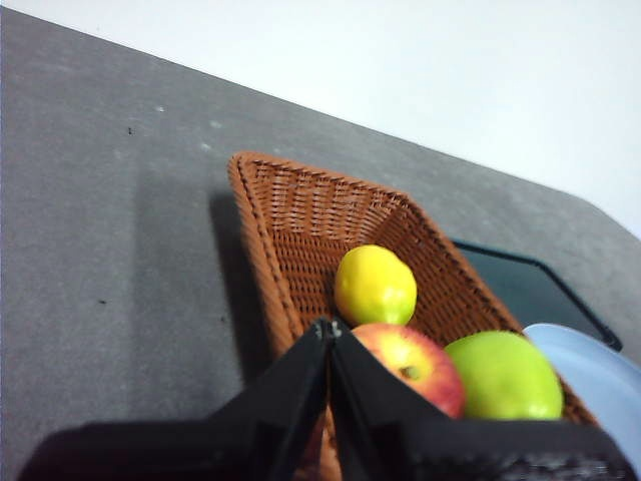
<question>Which gripper side, right or left, should face away from the green fruit located at (505, 375) for a sideways push, as the camera sees it? Format: JSON</question>
<answer>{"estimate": "left"}</answer>
<question>When a scanner sweeps this picture from top to bottom, does it reach the green fruit located at (505, 375) later than the lemon located at (374, 285)? Format: JSON</question>
<answer>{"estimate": "yes"}</answer>
<question>To drag the lemon located at (374, 285) away from the green fruit located at (505, 375), should I pull it leftward in the picture? Format: JSON</question>
<answer>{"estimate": "yes"}</answer>
